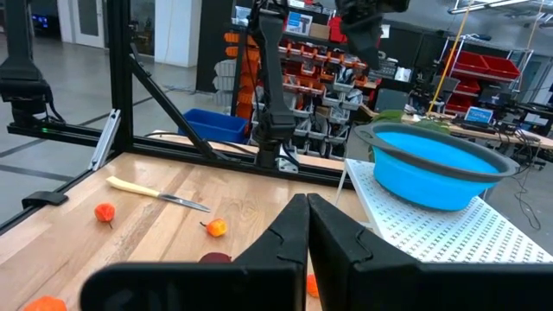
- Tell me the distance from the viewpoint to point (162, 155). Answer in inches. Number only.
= 27.9
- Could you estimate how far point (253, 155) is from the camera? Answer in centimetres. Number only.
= 77.5
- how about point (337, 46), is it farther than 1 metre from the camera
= yes
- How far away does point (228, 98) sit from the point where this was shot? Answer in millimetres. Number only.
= 2866
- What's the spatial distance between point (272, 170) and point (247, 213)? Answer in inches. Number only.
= 7.3
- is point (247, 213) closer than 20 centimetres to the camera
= no
